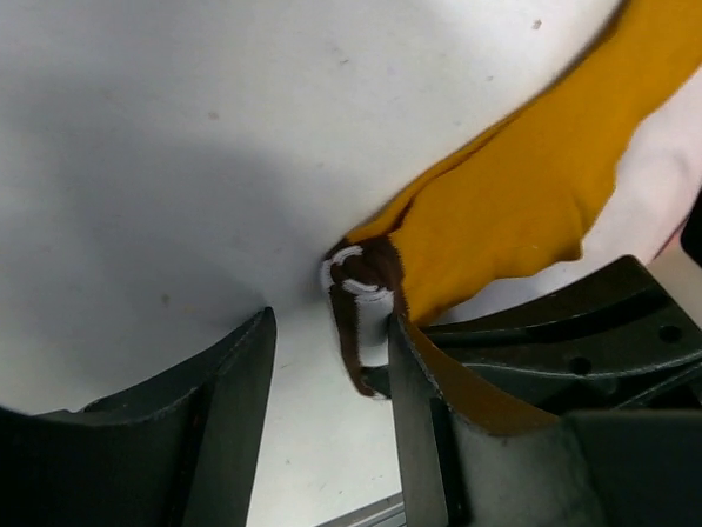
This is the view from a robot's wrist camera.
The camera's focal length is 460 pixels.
Q: Which is the more faraway one, the surface at (125, 412) or the surface at (21, 351)? Use a full sentence.
A: Of the two, the surface at (125, 412) and the surface at (21, 351), the farther is the surface at (21, 351).
Q: Which is the more faraway one, the surface at (622, 184) or the surface at (480, 414)? Use a full sentence.
A: Of the two, the surface at (622, 184) and the surface at (480, 414), the farther is the surface at (622, 184).
Q: Which is the more faraway one, the surface at (164, 66) or the surface at (360, 328)? Use a full sentence.
A: Of the two, the surface at (164, 66) and the surface at (360, 328), the farther is the surface at (360, 328).
Q: Tell me the distance from the viewpoint to the surface at (195, 188). [cm] Tell me briefly.
A: The camera depth at the surface at (195, 188) is 11.0 cm.
Q: How far is the surface at (360, 328) to the surface at (125, 412), in cm? Use a full sentence.
A: The 3D distance between the surface at (360, 328) and the surface at (125, 412) comes to 9.1 cm.
Q: Between the surface at (195, 188) and the surface at (21, 351), how far is it, in cm? Use a full sentence.
A: The 3D distance between the surface at (21, 351) and the surface at (195, 188) comes to 5.6 cm.
